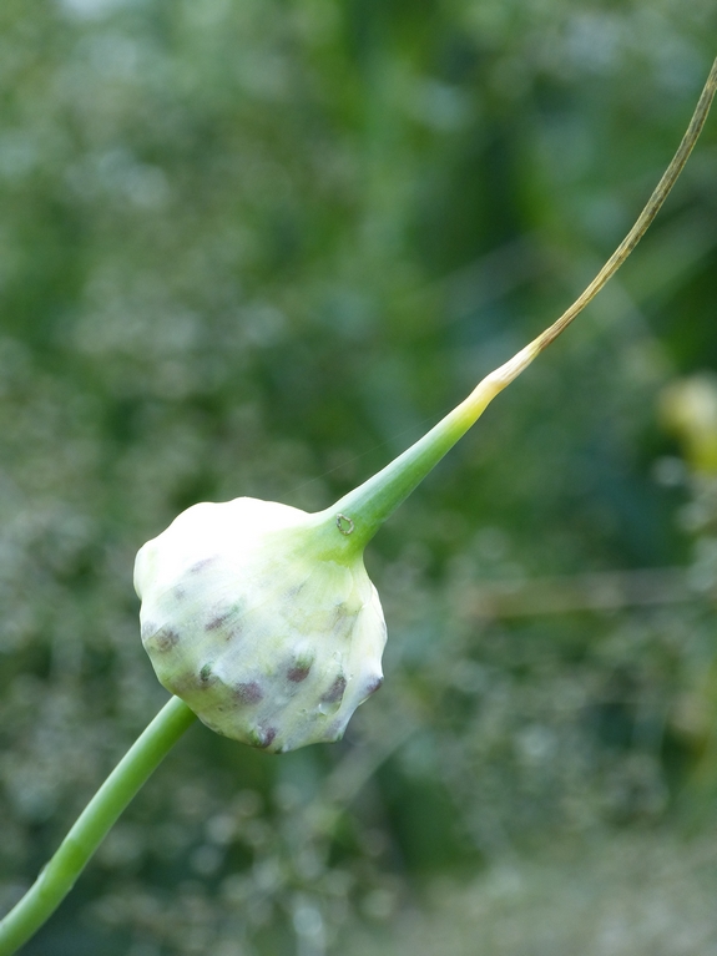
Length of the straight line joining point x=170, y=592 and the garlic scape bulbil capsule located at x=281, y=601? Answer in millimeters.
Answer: 14 mm.
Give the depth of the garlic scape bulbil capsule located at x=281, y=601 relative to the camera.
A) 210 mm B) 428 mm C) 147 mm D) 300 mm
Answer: A
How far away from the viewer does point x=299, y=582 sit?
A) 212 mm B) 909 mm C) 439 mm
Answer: A
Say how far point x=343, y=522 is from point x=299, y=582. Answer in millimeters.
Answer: 9 mm.
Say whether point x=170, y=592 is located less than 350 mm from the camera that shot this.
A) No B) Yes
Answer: B
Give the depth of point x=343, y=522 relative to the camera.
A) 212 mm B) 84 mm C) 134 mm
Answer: A
